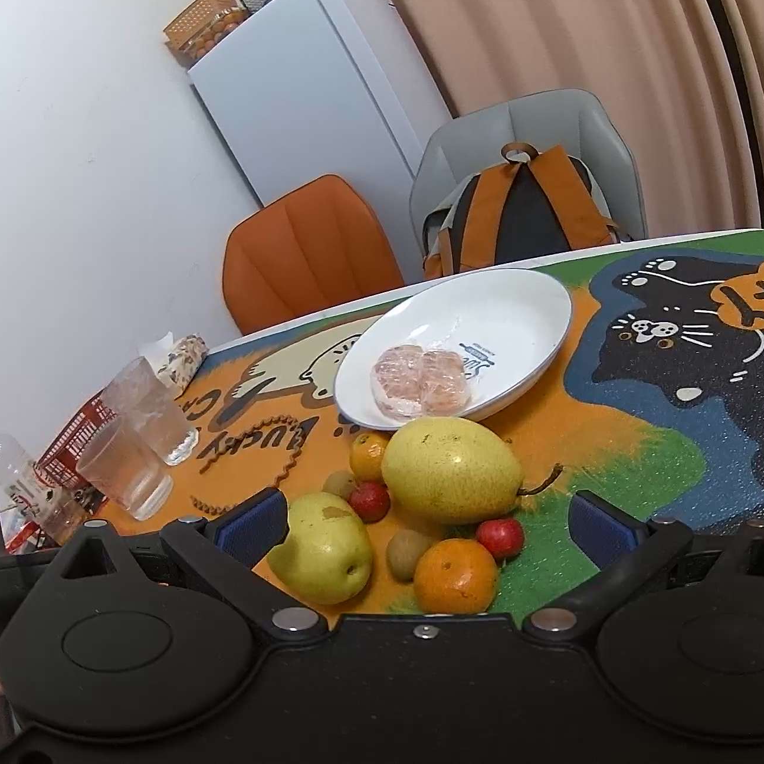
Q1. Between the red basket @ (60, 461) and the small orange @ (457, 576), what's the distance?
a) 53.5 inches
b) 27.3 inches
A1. b

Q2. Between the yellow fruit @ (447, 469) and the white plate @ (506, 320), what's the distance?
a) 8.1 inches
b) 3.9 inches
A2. a

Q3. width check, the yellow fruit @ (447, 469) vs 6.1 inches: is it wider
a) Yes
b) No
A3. b

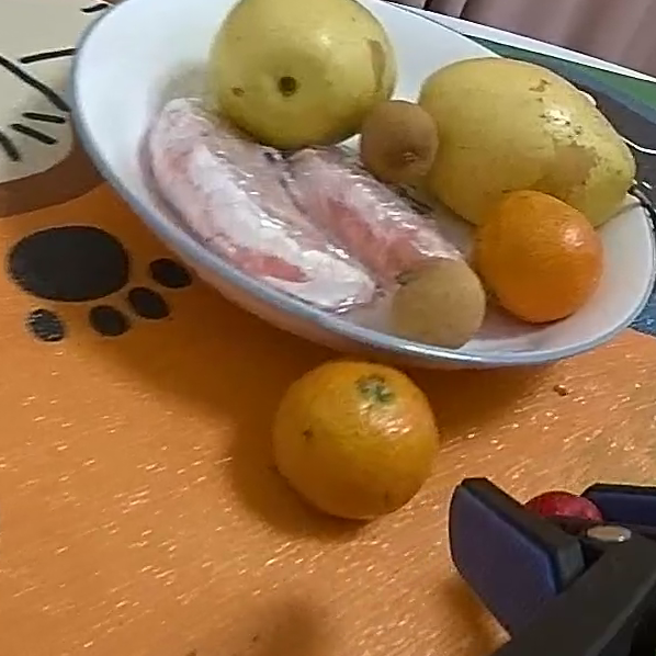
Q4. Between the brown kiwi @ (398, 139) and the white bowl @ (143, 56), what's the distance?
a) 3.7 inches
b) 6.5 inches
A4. a

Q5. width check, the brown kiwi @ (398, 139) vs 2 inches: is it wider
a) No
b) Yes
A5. a

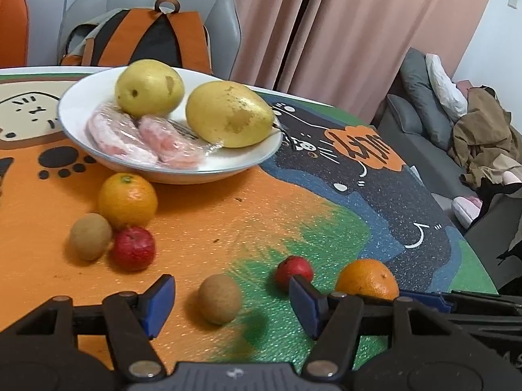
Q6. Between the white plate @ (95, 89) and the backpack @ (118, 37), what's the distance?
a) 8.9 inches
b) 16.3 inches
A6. b

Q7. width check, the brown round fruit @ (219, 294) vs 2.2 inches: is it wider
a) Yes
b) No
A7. b

